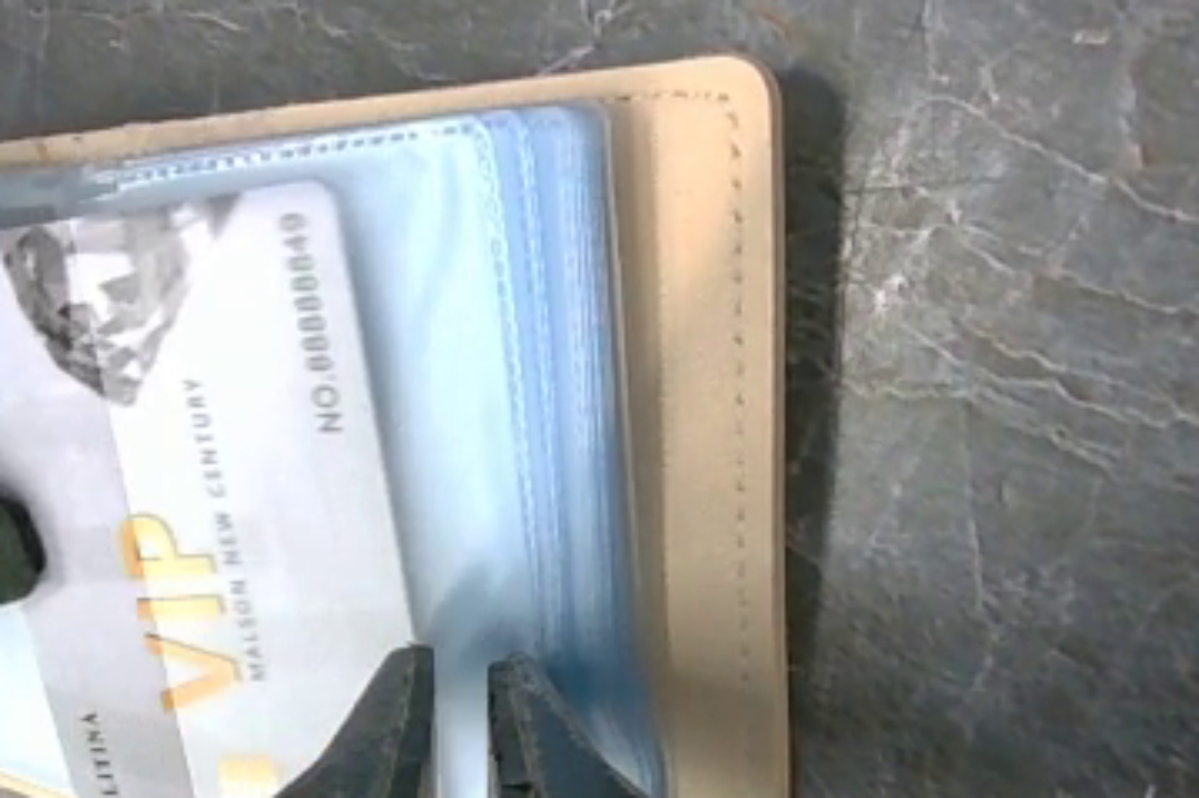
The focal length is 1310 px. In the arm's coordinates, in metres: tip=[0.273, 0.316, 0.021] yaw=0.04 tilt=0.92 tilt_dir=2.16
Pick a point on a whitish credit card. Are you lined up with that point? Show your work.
Whitish credit card: at (188, 459)
Spot straight below the gripper: (517, 658)
Gap right in the image: about -0.038 m
Gap up in the image: about 0.024 m
Image right, in the arm's axes = (cos(yaw), sin(yaw)) = (cos(0.04), sin(0.04)) = (0.999, 0.040)
Image up, in the arm's axes = (-sin(yaw), cos(yaw)) = (-0.040, 0.999)
Move = gap right * image right + gap up * image up = -0.038 * (0.999, 0.040) + 0.024 * (-0.040, 0.999) = (-0.039, 0.022) m
Target = tip + move = (0.273, 0.316) + (-0.039, 0.022) = (0.234, 0.338) m
Distance to move = sqrt((-0.039)^2 + 0.022^2) = 0.045 m
Lined up (within 0.02 m)? 0.045 >= 0.02, so no
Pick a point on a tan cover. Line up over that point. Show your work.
Tan cover: at (726, 459)
Spot straight below the gripper: (517, 658)
Gap right in the image: about 0.029 m
Gap up in the image: about 0.026 m
Image right, in the arm's axes = (cos(yaw), sin(yaw)) = (cos(0.04), sin(0.04)) = (0.999, 0.040)
Image up, in the arm's axes = (-sin(yaw), cos(yaw)) = (-0.040, 0.999)
Move = gap right * image right + gap up * image up = 0.029 * (0.999, 0.040) + 0.026 * (-0.040, 0.999) = (0.028, 0.027) m
Target = tip + move = (0.273, 0.316) + (0.028, 0.027) = (0.301, 0.343) m
Distance to move = sqrt(0.028^2 + 0.027^2) = 0.039 m
Lined up to begin with (within 0.02 m)? 0.039 >= 0.02, so no
